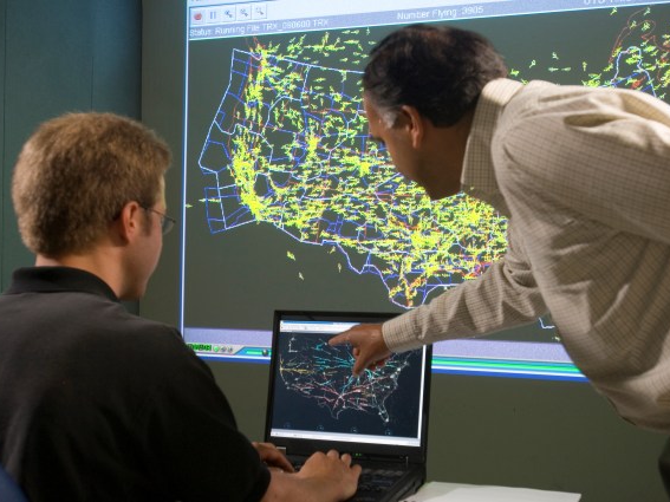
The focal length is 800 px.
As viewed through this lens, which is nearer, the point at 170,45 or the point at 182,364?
the point at 182,364

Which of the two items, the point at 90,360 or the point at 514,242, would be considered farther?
the point at 514,242

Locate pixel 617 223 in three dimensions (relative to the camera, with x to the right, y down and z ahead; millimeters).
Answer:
(416, -40, 1180)

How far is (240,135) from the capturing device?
336 centimetres

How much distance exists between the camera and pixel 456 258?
3060 millimetres

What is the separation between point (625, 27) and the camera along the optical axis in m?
2.85

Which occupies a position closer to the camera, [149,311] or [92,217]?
[92,217]

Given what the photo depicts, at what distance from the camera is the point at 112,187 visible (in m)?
1.32

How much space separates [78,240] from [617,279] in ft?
2.82

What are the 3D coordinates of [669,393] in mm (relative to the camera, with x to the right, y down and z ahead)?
(504, 215, 1206)

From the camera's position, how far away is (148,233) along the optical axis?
4.55 feet

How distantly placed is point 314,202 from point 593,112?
215 cm

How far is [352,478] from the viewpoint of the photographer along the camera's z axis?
1.61m

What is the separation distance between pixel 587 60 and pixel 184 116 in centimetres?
166

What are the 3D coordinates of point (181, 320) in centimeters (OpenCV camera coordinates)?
(-65, 30, 343)

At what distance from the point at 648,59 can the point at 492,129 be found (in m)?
1.70

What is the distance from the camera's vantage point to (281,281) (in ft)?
10.8

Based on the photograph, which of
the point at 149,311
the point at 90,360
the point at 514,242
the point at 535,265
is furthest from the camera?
the point at 149,311

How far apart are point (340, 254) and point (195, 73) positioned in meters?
1.02

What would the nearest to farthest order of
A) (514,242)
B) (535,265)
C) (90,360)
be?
(90,360) < (535,265) < (514,242)

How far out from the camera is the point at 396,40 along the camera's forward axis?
148cm

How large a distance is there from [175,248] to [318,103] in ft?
2.85

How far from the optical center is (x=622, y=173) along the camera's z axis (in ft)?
3.65
